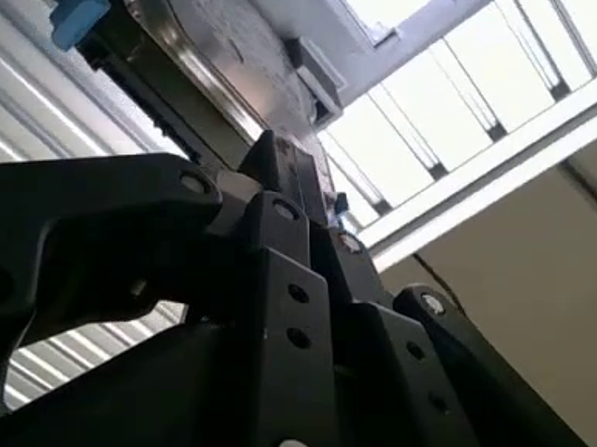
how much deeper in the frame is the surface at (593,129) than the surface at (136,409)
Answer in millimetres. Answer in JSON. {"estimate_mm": 282}
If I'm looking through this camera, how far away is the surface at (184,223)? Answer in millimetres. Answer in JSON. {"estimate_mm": 103}
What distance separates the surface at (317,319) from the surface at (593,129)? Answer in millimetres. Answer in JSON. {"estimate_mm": 316}
